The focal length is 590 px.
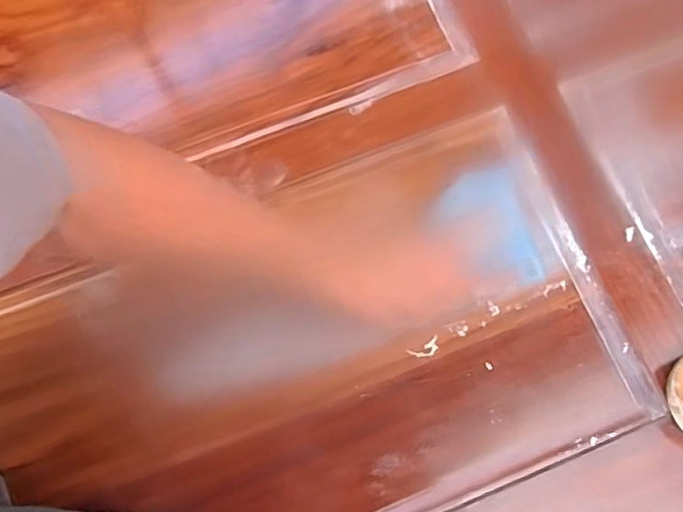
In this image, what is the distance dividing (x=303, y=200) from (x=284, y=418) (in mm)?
216

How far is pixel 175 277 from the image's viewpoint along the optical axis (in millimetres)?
582

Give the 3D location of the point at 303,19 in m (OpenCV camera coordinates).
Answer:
(-0.037, -0.255, 0.680)

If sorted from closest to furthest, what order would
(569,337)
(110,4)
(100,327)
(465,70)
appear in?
(569,337) → (100,327) → (465,70) → (110,4)

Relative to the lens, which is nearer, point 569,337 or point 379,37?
point 569,337

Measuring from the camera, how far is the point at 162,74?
0.68 metres

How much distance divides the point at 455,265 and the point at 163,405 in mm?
291

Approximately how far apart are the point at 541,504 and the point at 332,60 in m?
0.49

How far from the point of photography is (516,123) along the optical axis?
24.02 inches

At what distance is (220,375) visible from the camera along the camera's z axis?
53.7cm

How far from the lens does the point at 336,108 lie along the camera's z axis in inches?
25.28

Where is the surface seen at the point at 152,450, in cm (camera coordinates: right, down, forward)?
(-16.3, 17.1, 52.5)

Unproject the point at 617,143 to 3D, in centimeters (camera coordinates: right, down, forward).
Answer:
(28.1, -11.4, 58.5)

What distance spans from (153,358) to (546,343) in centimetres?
35.6

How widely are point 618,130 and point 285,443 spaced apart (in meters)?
0.45

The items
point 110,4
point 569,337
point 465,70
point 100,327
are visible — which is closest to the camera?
point 569,337

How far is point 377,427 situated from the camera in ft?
1.65

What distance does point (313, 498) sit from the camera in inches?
19.38

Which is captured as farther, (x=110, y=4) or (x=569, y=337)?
(x=110, y=4)

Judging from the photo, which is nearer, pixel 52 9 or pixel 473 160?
pixel 473 160

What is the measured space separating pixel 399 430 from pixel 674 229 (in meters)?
0.33

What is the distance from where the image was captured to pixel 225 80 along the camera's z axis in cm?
67.0

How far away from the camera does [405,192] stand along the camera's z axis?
0.59 meters
